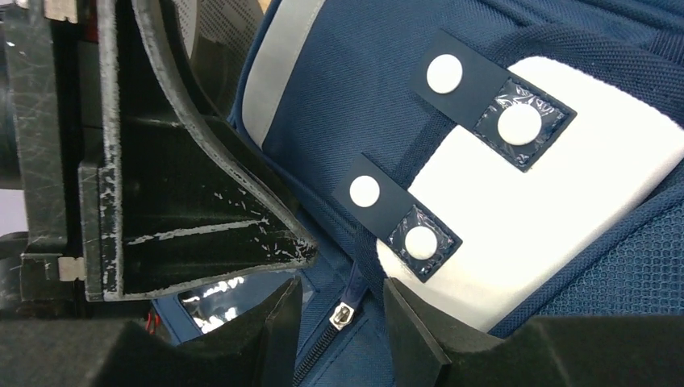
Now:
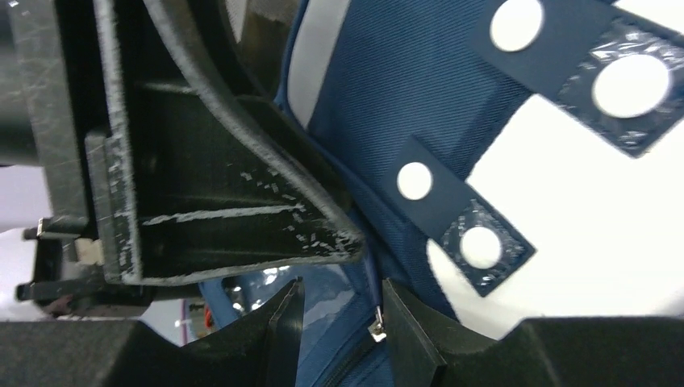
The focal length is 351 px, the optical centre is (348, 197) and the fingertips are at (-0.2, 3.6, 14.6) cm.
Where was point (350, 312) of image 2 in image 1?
[312, 307]
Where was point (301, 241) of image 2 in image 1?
[265, 250]
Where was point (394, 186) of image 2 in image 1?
[346, 196]
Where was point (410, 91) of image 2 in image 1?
[358, 118]
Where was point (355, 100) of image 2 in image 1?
[308, 123]
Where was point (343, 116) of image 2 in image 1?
[297, 137]
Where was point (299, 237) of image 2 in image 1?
[264, 247]
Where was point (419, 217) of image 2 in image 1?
[368, 221]
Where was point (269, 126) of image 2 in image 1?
[237, 151]
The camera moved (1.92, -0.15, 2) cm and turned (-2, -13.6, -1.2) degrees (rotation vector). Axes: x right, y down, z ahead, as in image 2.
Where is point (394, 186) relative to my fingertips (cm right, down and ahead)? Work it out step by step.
In image 1: (346, 196)
Lens distortion: small
With the camera's turn undone = (346, 196) rotated by (2, 13.6, 1.2) degrees = (431, 184)
Disparity in x = 431 - 394 = 37 px
Pixels from centre = 431 - 348 = 83 px
Depth = (focal length × move right - pixels from centre × move ahead) / disparity = (351 × 1.92 - 83 × 2) / 37 = (673.92 - 166) / 37 = 507.92 / 37 = 13.7 cm
Right of the camera = (x - centre x) × depth / focal length = (394 - 348) × 13.7 / 351 = 1.8 cm
Down from the camera = (y - centre y) × depth / focal length = (186 - 197) × 13.7 / 351 = -0.4 cm
Offset = (right, down, depth) - fingertips = (1.8, -0.4, 13.7) - (-0.2, 3.6, 14.6) = (2.0, -4.0, -0.9) cm
Between the fingers? no
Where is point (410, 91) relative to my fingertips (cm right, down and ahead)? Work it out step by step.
In image 1: (358, 118)
Lens distortion: small
With the camera's turn undone = (358, 118) rotated by (2, 13.6, 1.2) degrees = (446, 103)
Disparity in x = 446 - 410 = 36 px
Pixels from centre = 446 - 348 = 98 px
Depth = (focal length × move right - pixels from centre × move ahead) / disparity = (351 × 1.92 - 98 × 2) / 36 = (673.92 - 196) / 36 = 477.92 / 36 = 13.3 cm
Right of the camera = (x - centre x) × depth / focal length = (410 - 348) × 13.3 / 351 = 2.3 cm
Down from the camera = (y - centre y) × depth / focal length = (91 - 197) × 13.3 / 351 = -4.0 cm
Offset = (right, down, depth) - fingertips = (2.3, -4.0, 13.3) - (-0.2, 3.6, 14.6) = (2.5, -7.6, -1.3) cm
Between the fingers? no
